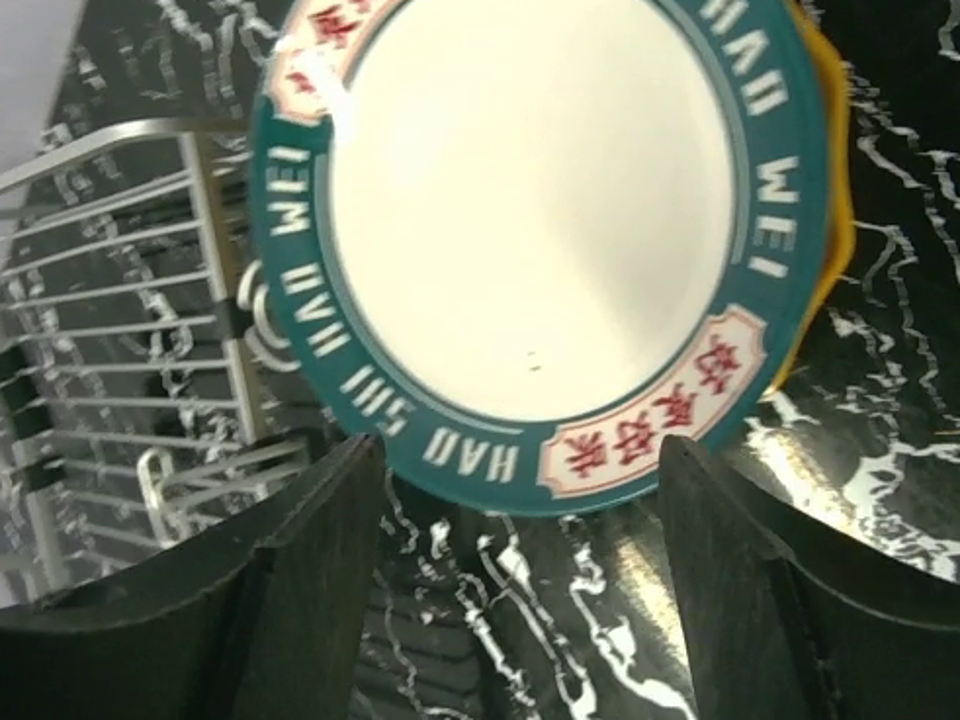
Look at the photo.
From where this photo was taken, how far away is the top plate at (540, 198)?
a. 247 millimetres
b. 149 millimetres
a
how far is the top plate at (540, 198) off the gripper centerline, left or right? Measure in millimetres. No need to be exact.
6 millimetres right
